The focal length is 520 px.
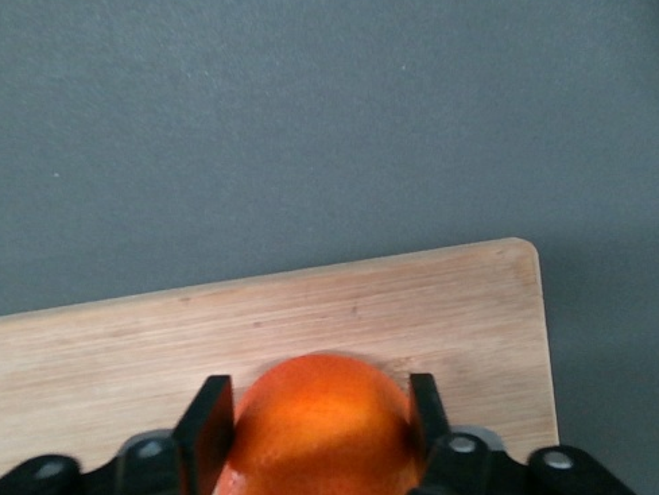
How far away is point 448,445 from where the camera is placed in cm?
11.5

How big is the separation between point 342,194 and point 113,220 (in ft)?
0.284

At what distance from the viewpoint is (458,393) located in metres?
0.195

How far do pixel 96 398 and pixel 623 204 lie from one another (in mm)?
213

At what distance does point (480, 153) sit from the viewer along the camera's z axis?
0.196 meters

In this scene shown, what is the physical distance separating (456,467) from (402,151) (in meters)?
0.120

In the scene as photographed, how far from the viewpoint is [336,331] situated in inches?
7.53

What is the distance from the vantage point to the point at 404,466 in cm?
15.1

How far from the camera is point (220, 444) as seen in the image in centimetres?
14.8

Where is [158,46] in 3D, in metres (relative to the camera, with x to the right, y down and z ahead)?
(-0.062, -0.073, 0.190)

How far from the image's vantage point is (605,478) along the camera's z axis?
0.332ft

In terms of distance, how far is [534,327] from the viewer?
191 mm

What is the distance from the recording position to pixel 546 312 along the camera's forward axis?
20.5 centimetres

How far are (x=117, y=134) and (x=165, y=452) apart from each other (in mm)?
123

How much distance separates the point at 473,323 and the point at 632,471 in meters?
0.103

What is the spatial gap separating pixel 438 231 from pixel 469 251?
17 mm

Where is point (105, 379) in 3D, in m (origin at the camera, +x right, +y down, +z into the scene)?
(-0.081, 0.048, 0.195)

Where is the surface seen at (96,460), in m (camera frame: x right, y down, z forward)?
(-0.086, 0.079, 0.200)
